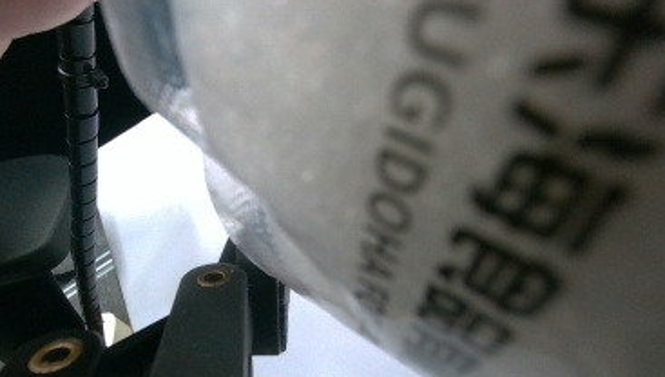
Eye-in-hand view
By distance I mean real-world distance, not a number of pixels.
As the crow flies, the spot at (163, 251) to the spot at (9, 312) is 9.5 cm.
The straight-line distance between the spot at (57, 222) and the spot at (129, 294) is 8.9 cm.
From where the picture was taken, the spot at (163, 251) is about 27.6 cm away.
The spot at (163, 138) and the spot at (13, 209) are 17.0 cm apart.
